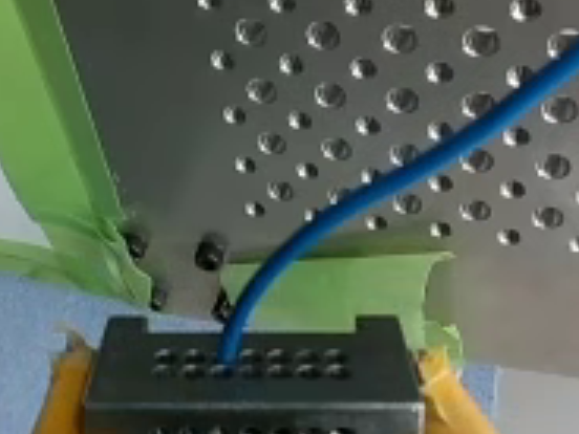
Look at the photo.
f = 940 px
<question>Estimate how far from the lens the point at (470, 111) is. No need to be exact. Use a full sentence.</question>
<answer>The point at (470, 111) appears at a camera distance of 26 centimetres.</answer>
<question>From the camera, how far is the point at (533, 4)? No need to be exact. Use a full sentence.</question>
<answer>The depth of the point at (533, 4) is 23 centimetres.</answer>
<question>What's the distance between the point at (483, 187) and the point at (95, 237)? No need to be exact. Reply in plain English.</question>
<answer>Straight-line distance, the point at (483, 187) to the point at (95, 237): 15 centimetres.</answer>
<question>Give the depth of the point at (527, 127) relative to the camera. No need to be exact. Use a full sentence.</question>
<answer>Relative to the camera, the point at (527, 127) sits at a depth of 26 centimetres.</answer>
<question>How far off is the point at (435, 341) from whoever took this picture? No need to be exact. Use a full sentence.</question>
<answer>The point at (435, 341) has a depth from the camera of 33 centimetres.</answer>
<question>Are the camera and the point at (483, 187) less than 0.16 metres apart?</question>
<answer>No.</answer>
